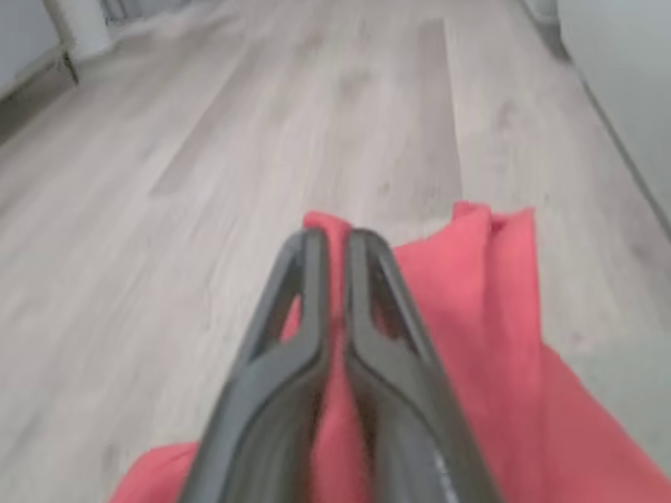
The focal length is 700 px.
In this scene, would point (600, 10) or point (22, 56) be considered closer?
point (600, 10)

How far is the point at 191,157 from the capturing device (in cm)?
174.8

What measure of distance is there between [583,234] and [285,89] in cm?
115.2

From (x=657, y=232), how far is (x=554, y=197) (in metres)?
0.198

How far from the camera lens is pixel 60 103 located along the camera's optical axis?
8.272 feet

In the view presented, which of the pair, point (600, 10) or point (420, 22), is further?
point (420, 22)

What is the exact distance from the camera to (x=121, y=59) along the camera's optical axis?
9.426 ft

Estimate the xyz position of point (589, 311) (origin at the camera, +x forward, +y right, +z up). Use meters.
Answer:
(0.932, 0.336, -0.079)

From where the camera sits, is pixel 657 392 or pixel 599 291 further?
pixel 599 291

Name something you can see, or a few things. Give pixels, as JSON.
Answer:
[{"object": "red garment", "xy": [530, 478]}]

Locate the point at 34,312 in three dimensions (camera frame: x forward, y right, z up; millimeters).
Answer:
(1309, -562, -114)

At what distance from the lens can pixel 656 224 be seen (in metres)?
1.032

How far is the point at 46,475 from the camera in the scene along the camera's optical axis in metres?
0.953

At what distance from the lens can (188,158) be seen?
69.06 inches

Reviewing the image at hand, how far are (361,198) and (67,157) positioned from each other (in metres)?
1.075

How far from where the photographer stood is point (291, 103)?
6.157 ft

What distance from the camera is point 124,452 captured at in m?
0.949

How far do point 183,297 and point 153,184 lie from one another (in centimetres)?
53.7
